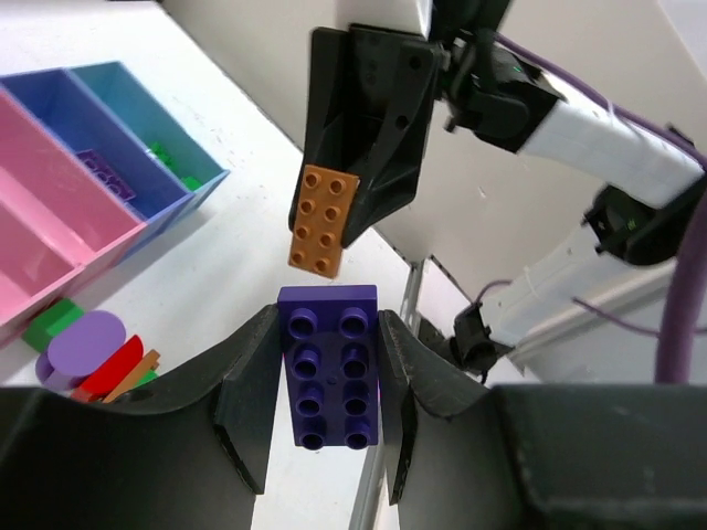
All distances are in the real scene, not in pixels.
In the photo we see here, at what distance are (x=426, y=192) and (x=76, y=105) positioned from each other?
63.6cm

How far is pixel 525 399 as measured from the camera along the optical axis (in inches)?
1.33

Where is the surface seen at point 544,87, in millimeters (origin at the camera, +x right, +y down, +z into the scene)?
(159, -145, 344)

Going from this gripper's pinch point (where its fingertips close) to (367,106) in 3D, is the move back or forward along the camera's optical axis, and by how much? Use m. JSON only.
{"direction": "forward", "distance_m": 0.137}

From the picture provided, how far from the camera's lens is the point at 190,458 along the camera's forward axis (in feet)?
0.21

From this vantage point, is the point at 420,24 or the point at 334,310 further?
the point at 420,24

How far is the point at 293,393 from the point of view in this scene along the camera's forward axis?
0.15 meters

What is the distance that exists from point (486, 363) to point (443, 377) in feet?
1.94

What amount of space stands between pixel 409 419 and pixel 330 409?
0.08m

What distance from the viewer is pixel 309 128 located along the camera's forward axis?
27.4 centimetres

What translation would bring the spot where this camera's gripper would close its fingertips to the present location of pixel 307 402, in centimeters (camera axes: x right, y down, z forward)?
(-0.7, 2.9, -0.2)

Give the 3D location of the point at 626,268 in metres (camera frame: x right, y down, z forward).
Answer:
(0.325, 0.000, 0.496)

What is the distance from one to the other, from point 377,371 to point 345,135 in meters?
0.20

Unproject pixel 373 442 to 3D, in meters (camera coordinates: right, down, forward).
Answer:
(0.010, 0.061, 0.153)

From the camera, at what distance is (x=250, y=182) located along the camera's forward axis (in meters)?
0.65

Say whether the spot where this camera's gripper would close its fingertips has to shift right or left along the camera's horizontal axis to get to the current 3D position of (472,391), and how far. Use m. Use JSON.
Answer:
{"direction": "right", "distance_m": 0.028}

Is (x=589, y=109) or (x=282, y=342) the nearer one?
(x=282, y=342)

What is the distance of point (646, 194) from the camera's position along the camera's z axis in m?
0.42

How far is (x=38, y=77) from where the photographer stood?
1.269 feet

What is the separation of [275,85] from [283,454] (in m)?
0.69

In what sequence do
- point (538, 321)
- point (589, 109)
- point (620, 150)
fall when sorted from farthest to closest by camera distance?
point (538, 321), point (620, 150), point (589, 109)

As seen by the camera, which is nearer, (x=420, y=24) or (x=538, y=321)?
(x=420, y=24)

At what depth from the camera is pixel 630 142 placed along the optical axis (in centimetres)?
38.6

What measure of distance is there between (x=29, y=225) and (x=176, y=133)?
224 millimetres

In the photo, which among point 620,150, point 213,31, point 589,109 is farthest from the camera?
point 213,31

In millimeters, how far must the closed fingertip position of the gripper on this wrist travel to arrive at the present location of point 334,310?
15

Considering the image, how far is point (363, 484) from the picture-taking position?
0.50 meters
